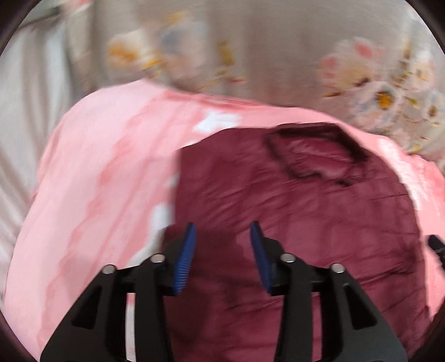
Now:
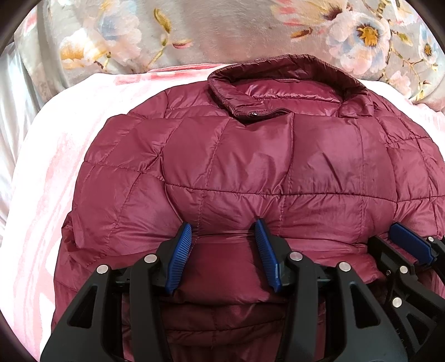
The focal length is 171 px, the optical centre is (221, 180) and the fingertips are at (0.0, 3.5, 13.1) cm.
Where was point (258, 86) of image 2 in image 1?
[300, 142]
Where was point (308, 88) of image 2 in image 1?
[331, 149]
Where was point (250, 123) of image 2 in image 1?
[294, 178]
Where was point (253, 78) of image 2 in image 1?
[296, 134]
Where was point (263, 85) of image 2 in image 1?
[303, 142]
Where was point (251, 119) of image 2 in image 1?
[297, 176]
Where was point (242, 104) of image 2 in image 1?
[293, 162]
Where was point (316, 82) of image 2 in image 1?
[337, 143]
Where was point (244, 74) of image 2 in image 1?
[291, 132]
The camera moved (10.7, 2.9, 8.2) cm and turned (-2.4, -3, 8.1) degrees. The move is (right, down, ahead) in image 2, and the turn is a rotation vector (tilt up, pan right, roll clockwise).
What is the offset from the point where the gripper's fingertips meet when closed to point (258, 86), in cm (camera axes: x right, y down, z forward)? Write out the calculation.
Same point in image 1: (300, 142)
Lens distortion: too large to triangulate
Depth by eye ≈ 22.6 cm
Right of the camera ≈ 5.6 cm
Down from the camera ≈ -14.3 cm
Offset = (right, down, depth) - fingertips = (5.6, -14.3, 22.6) - (0.0, 3.5, 13.1) = (5.6, -17.8, 9.5) cm
Between the fingers? no
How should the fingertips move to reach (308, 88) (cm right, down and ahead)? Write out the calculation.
Same point in image 1: (331, 149)
Lens distortion: too large to triangulate
Depth by eye ≈ 21.4 cm
Right of the camera ≈ 13.5 cm
Down from the camera ≈ -14.3 cm
Offset = (right, down, depth) - fingertips = (13.5, -14.3, 21.4) - (0.0, 3.5, 13.1) = (13.5, -17.8, 8.3) cm
Between the fingers? no
